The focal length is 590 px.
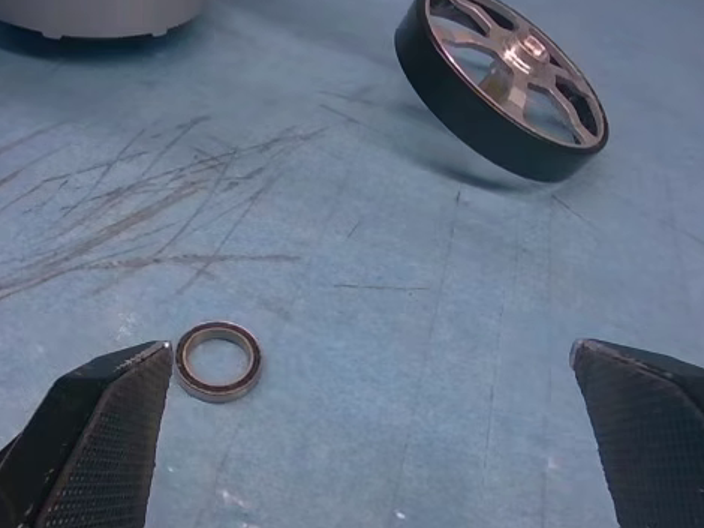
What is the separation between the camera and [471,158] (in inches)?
8.92

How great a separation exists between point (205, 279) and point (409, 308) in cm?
5.7

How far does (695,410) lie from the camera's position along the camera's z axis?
7.5 cm

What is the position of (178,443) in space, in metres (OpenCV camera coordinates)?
(-0.038, 0.040, 0.126)

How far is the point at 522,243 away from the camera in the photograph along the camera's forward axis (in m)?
0.201

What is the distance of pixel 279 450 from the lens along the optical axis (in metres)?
0.131

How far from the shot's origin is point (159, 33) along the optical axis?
21.5cm

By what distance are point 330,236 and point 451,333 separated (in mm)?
46

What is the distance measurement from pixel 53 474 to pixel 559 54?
252mm

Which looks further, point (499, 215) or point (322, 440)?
point (499, 215)

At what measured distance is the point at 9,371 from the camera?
0.413 feet

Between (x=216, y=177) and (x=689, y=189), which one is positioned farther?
(x=689, y=189)

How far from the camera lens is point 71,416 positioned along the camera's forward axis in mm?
68

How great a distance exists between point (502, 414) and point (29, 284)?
0.124 metres

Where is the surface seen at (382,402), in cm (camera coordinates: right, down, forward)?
(0.8, 3.4, 14.6)

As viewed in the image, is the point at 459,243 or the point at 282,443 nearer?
the point at 282,443

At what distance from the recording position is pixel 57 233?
0.154 m

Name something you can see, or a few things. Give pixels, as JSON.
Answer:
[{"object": "small ring", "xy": [220, 362]}]
